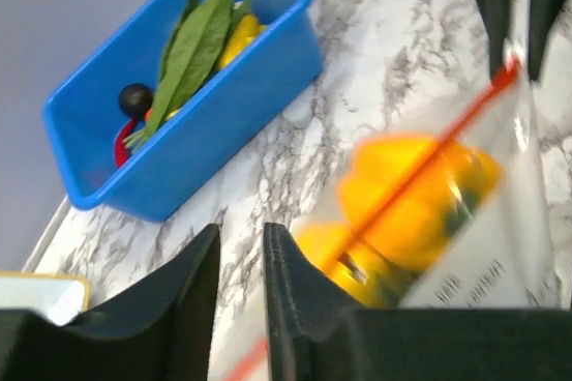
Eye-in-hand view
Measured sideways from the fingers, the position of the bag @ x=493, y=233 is 103 mm to the right.
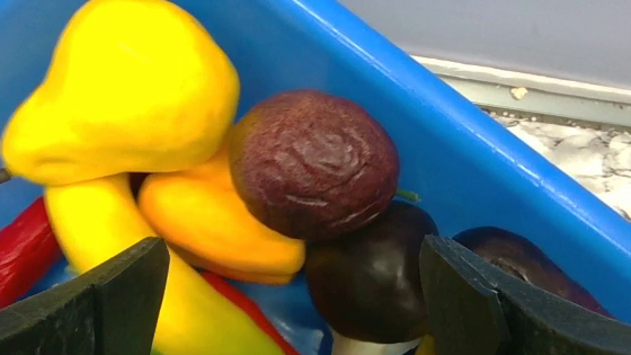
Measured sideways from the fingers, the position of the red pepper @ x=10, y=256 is 132 mm to the left.
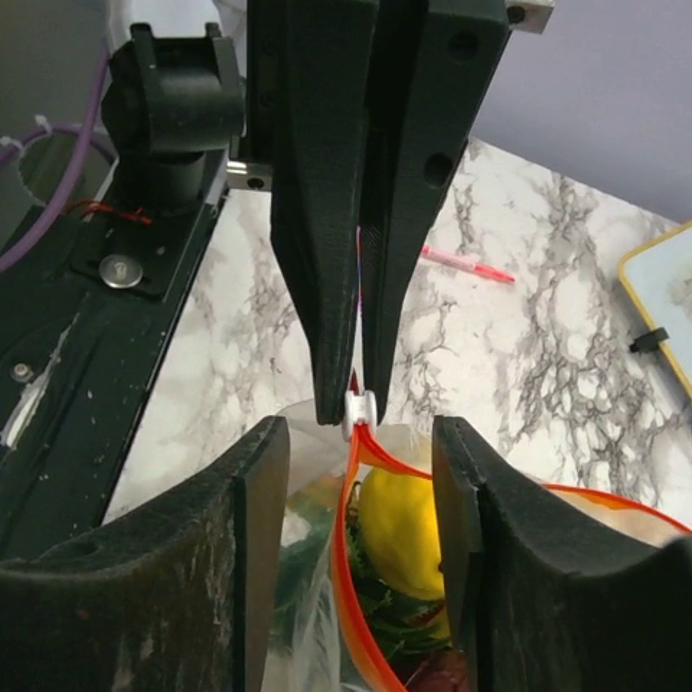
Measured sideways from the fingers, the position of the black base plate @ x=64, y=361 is 209 mm to the left.
